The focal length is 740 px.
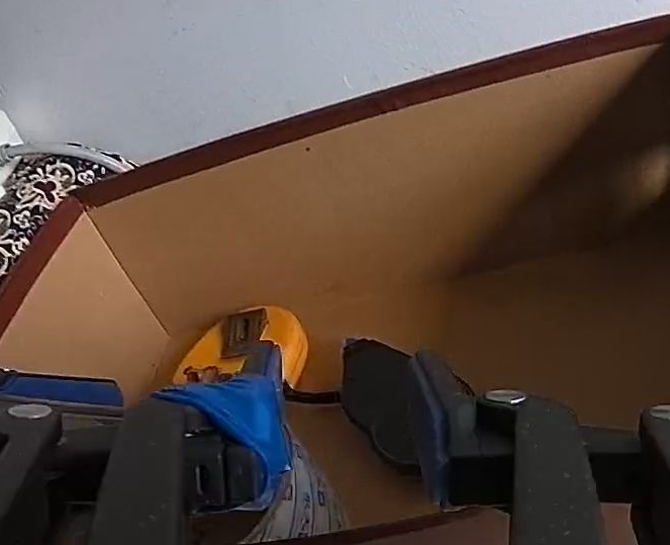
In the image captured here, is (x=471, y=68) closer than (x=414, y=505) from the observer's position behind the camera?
No

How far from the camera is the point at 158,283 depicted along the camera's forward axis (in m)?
0.411

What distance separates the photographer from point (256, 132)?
1.130ft

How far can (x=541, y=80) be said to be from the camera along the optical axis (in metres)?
0.307

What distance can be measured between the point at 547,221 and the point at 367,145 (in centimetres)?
9.4

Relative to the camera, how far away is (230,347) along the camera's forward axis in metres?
0.375

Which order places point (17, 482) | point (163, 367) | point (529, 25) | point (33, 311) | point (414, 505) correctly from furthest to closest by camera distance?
1. point (163, 367)
2. point (33, 311)
3. point (529, 25)
4. point (414, 505)
5. point (17, 482)

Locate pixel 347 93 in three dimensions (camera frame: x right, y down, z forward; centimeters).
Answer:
(0.6, -8.6, 35.8)

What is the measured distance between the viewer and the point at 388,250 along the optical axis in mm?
375

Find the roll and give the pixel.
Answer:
(310, 505)

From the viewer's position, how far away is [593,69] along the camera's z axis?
299mm

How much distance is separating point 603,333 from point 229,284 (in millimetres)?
197

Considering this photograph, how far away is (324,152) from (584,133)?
11.9cm

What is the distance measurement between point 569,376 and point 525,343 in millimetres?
31

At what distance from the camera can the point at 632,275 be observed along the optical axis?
0.329 m

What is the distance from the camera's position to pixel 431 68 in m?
0.335

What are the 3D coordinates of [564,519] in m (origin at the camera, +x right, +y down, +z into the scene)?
(0.022, 0.025, 0.069)

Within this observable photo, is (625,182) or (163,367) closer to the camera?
(625,182)
